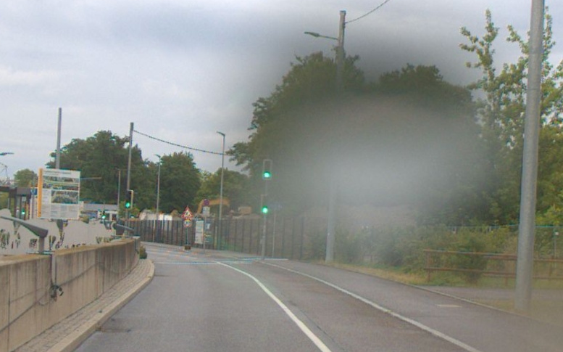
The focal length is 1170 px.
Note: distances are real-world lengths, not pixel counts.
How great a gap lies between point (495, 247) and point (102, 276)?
15378 mm

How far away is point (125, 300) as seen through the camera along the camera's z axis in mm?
23487

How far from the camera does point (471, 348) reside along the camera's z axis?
15.2 m

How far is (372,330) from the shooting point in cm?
1775

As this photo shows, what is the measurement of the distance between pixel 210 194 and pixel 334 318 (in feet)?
175

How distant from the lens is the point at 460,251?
3479cm

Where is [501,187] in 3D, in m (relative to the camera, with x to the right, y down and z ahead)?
(10.70, 0.57, 57.55)

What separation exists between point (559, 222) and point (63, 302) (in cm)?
3493

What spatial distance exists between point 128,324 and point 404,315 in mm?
5035

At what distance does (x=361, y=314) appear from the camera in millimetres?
20965

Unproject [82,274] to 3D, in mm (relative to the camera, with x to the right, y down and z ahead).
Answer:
(-3357, 1579, 19593)

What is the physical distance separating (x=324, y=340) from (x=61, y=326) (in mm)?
3660

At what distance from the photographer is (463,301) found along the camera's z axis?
25130 millimetres

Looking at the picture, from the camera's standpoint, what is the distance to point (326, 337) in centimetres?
1657

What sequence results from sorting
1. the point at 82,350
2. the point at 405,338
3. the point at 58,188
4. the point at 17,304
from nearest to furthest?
the point at 17,304, the point at 82,350, the point at 405,338, the point at 58,188

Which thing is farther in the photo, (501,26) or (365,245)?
(501,26)

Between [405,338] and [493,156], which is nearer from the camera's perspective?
[405,338]

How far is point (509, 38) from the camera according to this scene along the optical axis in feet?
203

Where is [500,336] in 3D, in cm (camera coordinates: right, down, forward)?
(315, 220, 1687)

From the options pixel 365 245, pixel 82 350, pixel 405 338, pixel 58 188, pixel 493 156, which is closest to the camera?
pixel 82 350

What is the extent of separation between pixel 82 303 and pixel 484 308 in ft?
26.1

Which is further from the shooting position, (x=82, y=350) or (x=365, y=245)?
(x=365, y=245)

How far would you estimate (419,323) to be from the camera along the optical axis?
62.2ft
